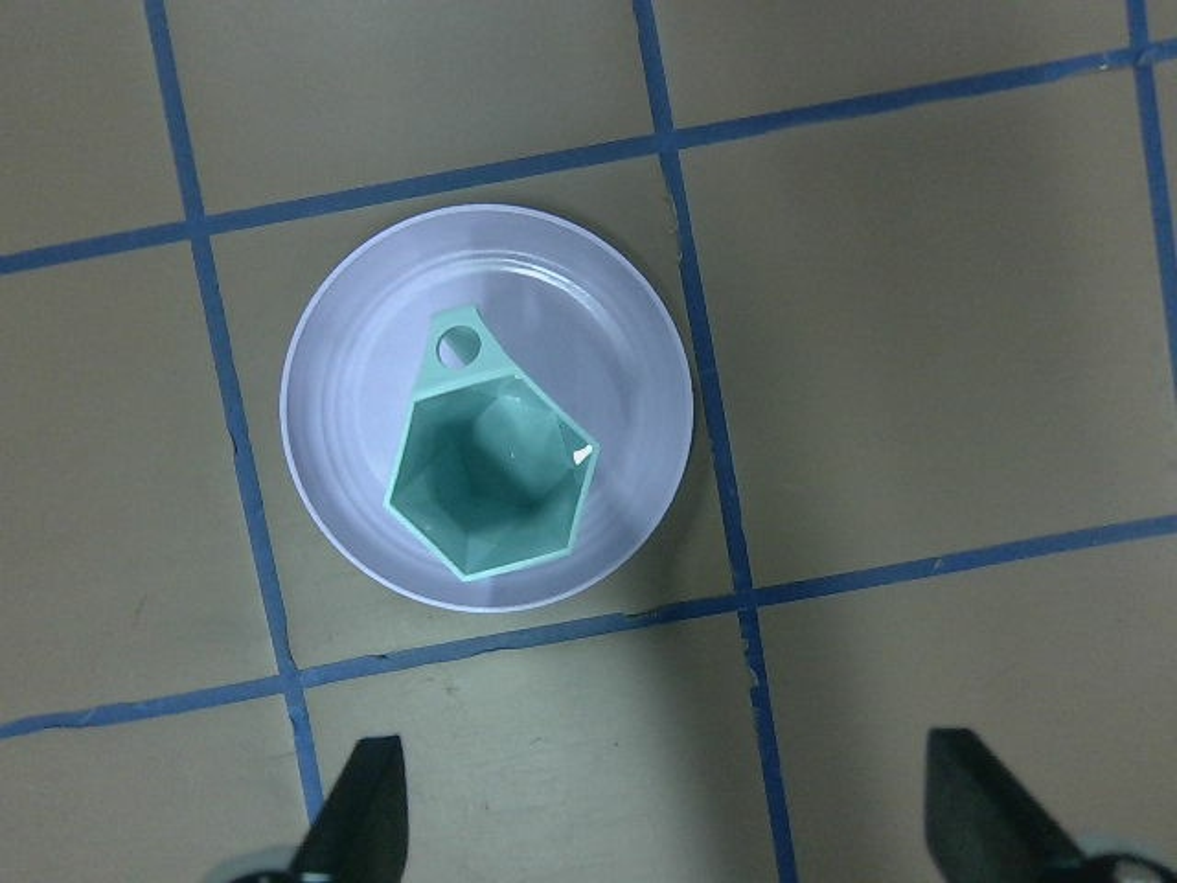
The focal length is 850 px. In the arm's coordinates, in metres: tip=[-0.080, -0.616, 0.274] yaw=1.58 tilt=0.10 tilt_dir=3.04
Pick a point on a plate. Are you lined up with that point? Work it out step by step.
Plate: pixel (565, 304)
Spot straight below the gripper: (618, 557)
Error right in the picture ≈ -0.023 m
Error up in the picture ≈ 0.125 m
Picture right, in the arm's axes = (cos(yaw), sin(yaw)) = (cos(1.58), sin(1.58)) = (-0.009, 1.000)
Picture up, in the arm's axes = (-sin(yaw), cos(yaw)) = (-1.000, -0.009)
Move = error right × picture right + error up × picture up = -0.023 × (-0.009, 1.000) + 0.125 × (-1.000, -0.009) = (-0.125, -0.024) m
Target = tip + move = (-0.080, -0.616) + (-0.125, -0.024) = (-0.205, -0.640) m
Length of the move = √((-0.125)² + (-0.024)²) = 0.127 m
Lined up (within 0.02 m)? 0.127 ≥ 0.02, so no
